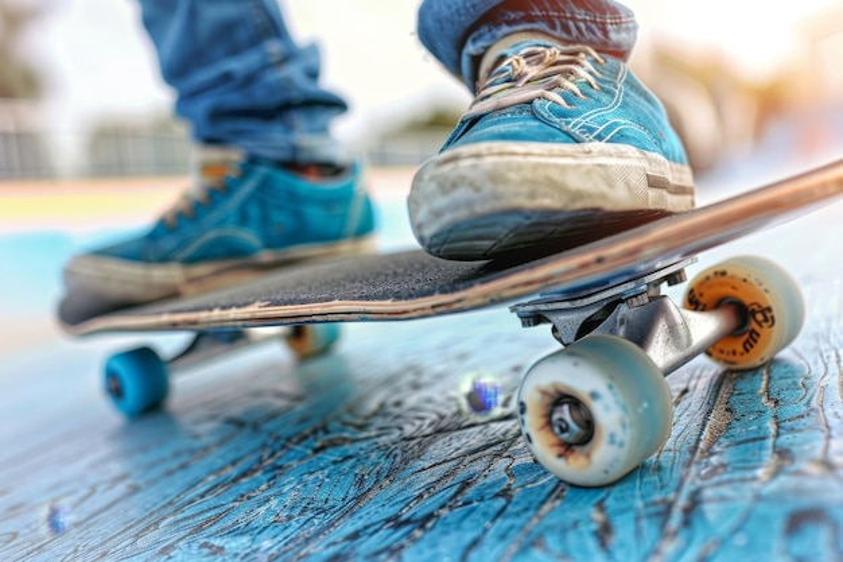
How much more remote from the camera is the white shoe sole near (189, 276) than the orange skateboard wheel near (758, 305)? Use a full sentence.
The additional distance from the camera to the white shoe sole near (189, 276), beyond the orange skateboard wheel near (758, 305), is 23.9 centimetres.
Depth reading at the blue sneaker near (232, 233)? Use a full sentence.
The blue sneaker near (232, 233) appears at a camera distance of 77.4 centimetres.
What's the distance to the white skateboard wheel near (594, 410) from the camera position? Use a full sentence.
The distance from the camera to the white skateboard wheel near (594, 410) comes out to 39.7 centimetres.
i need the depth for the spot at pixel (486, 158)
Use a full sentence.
The picture puts the spot at pixel (486, 158) at a depth of 39.6 centimetres.
